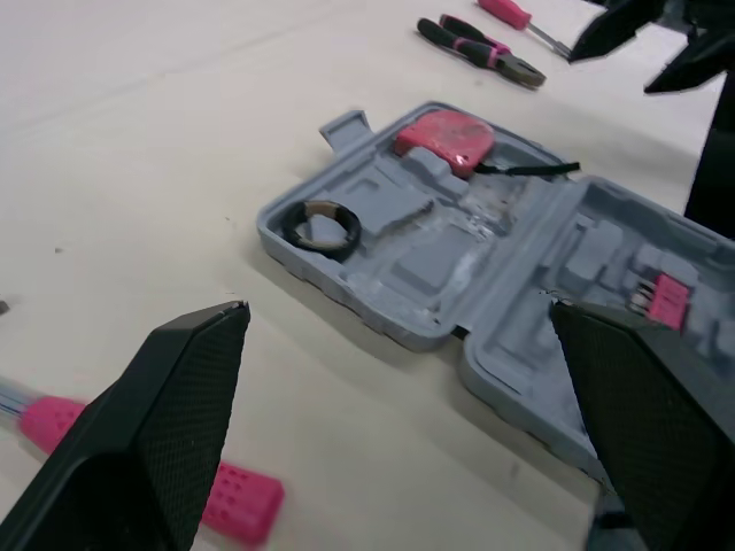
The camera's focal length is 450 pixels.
1. Does the spot at column 288, row 511 sit beyond the 0.1m mark from the camera?
Yes
2. How far away does the spot at column 298, row 335 sit from the point where this was shot? Measure in m. A rough figure will do. Just the number.
0.22
3. Guess how far the spot at column 478, row 250 is from the lens. Measure in m. A rough figure will do. Just the number.
0.26
